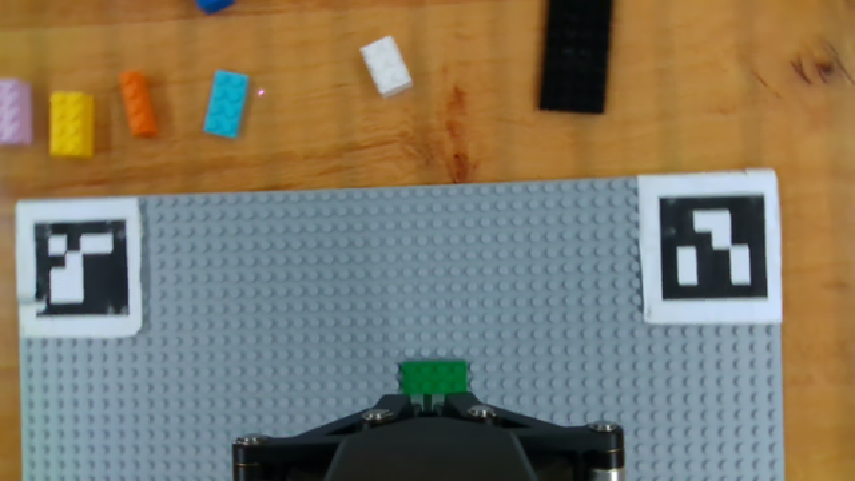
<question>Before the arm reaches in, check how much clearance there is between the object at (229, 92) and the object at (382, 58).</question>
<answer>59 mm</answer>
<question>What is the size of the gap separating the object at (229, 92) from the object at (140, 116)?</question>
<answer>25 mm</answer>
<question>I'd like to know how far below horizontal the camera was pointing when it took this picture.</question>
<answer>86 degrees</answer>
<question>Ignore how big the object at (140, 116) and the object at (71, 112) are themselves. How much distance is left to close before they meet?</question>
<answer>18 mm</answer>
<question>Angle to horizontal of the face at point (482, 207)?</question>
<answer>0 degrees</answer>
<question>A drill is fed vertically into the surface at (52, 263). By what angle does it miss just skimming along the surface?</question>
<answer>89 degrees</answer>
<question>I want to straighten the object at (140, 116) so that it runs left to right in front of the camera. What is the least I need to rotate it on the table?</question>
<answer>76 degrees</answer>
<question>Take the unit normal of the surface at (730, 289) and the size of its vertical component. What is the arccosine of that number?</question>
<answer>1 degree</answer>
